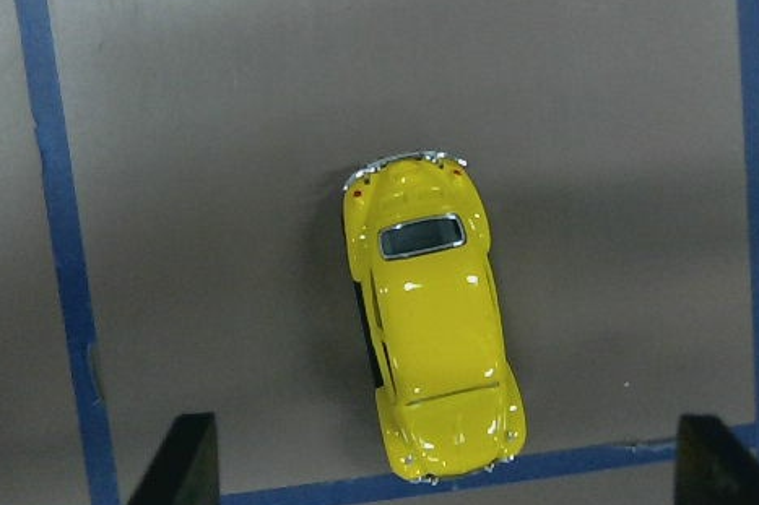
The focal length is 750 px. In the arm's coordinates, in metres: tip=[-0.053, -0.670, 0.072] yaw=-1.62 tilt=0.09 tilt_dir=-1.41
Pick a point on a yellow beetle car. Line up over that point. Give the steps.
Yellow beetle car: pixel (431, 322)
Going straight down, the gripper lands at: (405, 332)
Offset right in the picture ≈ 0.008 m
Offset up in the picture ≈ 0.002 m
Picture right, in the arm's axes = (cos(yaw), sin(yaw)) = (cos(-1.62), sin(-1.62)) = (-0.049, -0.999)
Picture up, in the arm's axes = (-sin(yaw), cos(yaw)) = (0.999, -0.049)
Move = offset right × picture right + offset up × picture up = 0.008 × (-0.049, -0.999) + 0.002 × (0.999, -0.049) = (0.002, -0.008) m
Goal = tip + move = (-0.053, -0.670) + (0.002, -0.008) = (-0.051, -0.678) m
Distance to move = √(0.002² + (-0.008)²) = 0.008 m
Lined up before moving (within 0.02 m)? 0.008 < 0.02, so yes
